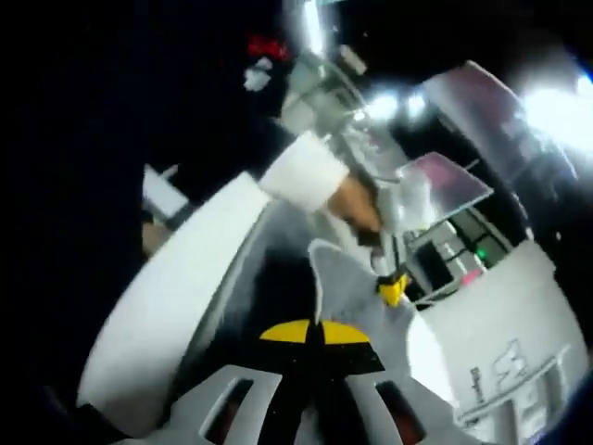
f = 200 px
How far away does the spot at (x=172, y=247) sit from the point where this was shot? About 10.9 centimetres.
Tell me how far into the scene the spot at (x=154, y=283) sits, measured from the camera. About 8.5 centimetres.
Estimate the true distance between the spot at (x=466, y=138) and the spot at (x=271, y=188). About 56.6 centimetres.
Please tell me the depth of the spot at (x=466, y=138) as seen from the camera. About 38.4 centimetres.
Depth reading at the spot at (x=271, y=188)? About 24.1 centimetres.
